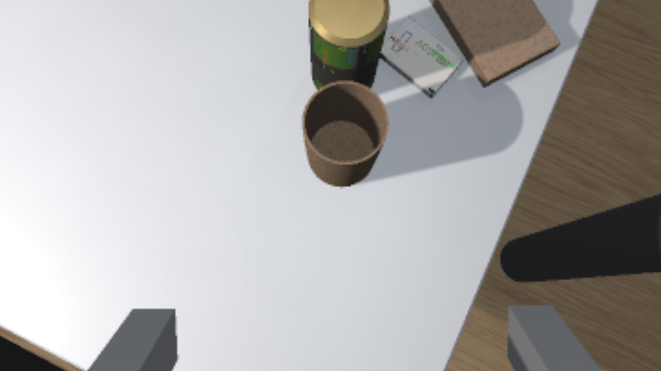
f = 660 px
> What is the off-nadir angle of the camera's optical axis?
9°
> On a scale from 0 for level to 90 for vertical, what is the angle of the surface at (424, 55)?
0°
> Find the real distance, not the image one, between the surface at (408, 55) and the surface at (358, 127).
73 millimeters
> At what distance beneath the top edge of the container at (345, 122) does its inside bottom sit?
94 millimeters
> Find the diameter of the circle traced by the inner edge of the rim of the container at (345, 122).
54 millimeters
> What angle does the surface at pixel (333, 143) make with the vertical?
90°
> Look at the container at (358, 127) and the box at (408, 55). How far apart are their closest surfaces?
56 millimeters
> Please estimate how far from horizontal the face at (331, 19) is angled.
1°
